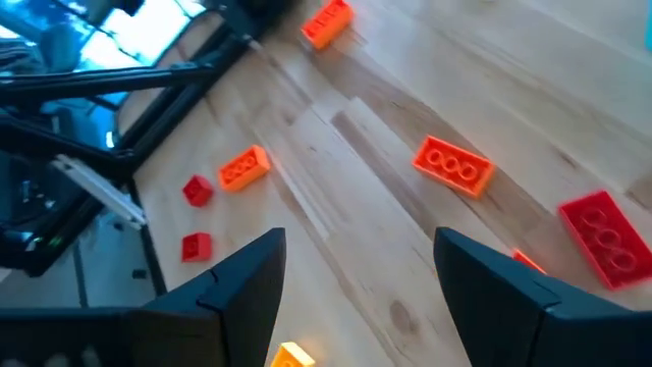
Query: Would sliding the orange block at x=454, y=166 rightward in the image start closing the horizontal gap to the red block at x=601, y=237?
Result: Yes.
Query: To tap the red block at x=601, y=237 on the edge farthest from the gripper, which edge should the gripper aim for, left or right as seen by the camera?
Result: Right.
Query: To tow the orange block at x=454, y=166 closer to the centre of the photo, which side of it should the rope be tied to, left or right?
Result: Left.
